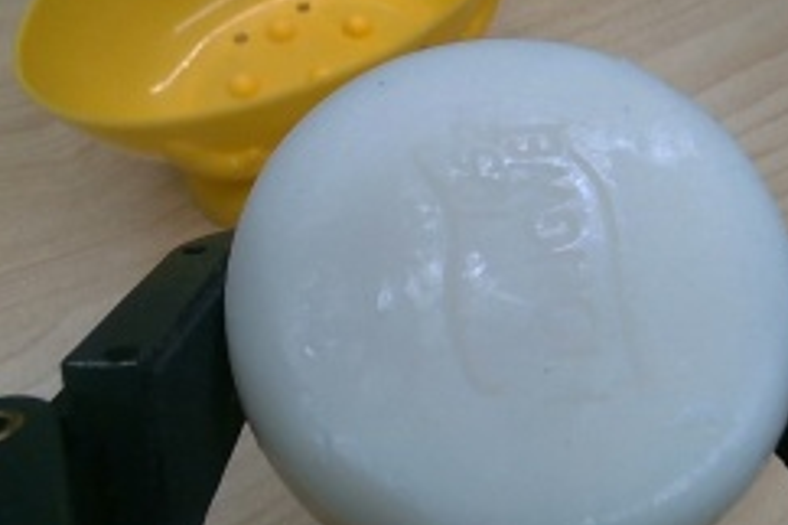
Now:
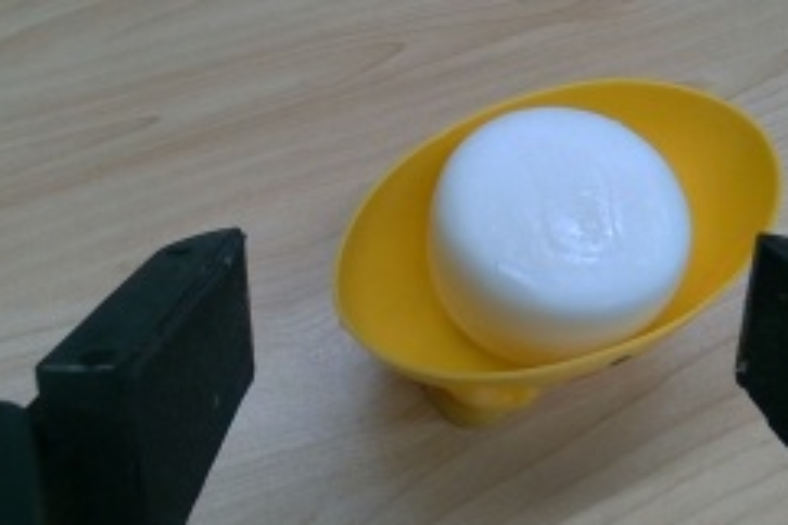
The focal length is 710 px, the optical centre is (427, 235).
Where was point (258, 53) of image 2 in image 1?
out of view
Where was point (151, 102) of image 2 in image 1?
out of view
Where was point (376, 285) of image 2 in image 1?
[77, 58]
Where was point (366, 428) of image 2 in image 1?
[118, 236]
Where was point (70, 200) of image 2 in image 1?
out of view
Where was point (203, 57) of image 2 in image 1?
out of view
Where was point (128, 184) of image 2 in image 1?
out of view
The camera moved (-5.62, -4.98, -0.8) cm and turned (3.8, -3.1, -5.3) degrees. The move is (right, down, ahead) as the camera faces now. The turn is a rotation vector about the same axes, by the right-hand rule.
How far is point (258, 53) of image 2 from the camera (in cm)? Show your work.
Match in image 1: out of view, so can't triangulate
Depth by eye: about 27.8 cm
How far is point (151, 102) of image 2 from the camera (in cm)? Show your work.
Match in image 1: out of view, so can't triangulate
Depth by eye: about 26.2 cm
